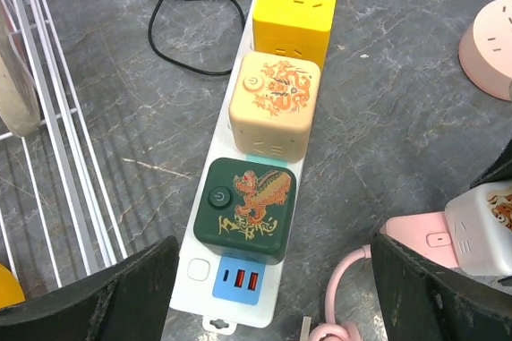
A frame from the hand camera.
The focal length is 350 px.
**Question:** Please tell me whether the yellow cube seen at [295, 17] or the green dragon cube seen at [246, 209] is farther from the camera.
**Answer:** The yellow cube is more distant.

**Question:** I'm curious how wide the beige cube seen at [275, 98] is. [mm]
**Answer:** Around 56 millimetres, I'd say.

**Question:** What's the distance from my viewpoint to the beige cube seen at [275, 98], in mm?
**Answer:** It's 235 millimetres away.

**Question:** Need depth of the white power strip seen at [194, 281] from the camera. [mm]
**Answer:** It's roughly 257 millimetres from the lens.

